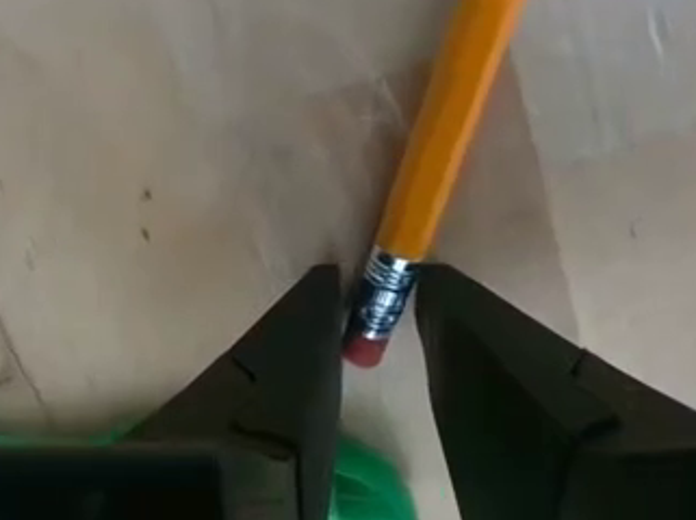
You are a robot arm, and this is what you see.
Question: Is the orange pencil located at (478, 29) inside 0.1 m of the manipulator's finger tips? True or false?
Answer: True

